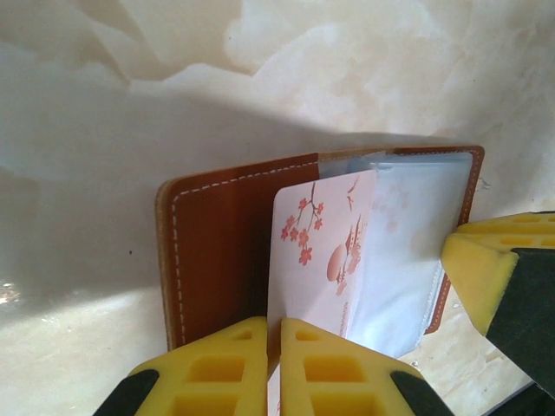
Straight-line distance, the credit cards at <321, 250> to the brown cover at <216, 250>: 32mm.
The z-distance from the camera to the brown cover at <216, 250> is 100mm.
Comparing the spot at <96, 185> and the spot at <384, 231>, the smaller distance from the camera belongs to the spot at <96, 185>.
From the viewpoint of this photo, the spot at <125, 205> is 95mm away.
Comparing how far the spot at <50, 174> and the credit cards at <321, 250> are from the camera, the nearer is the spot at <50, 174>.
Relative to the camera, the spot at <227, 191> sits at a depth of 97mm.
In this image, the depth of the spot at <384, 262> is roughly 135mm.
